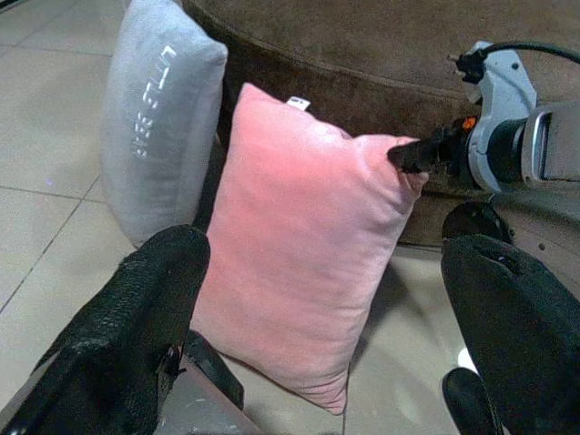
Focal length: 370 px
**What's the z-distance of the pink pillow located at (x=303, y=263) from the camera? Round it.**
Roughly 44 cm.

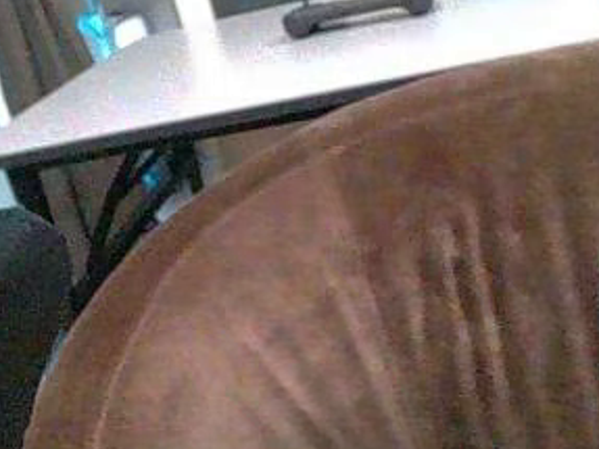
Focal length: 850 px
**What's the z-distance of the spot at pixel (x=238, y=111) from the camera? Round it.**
Roughly 85 cm.

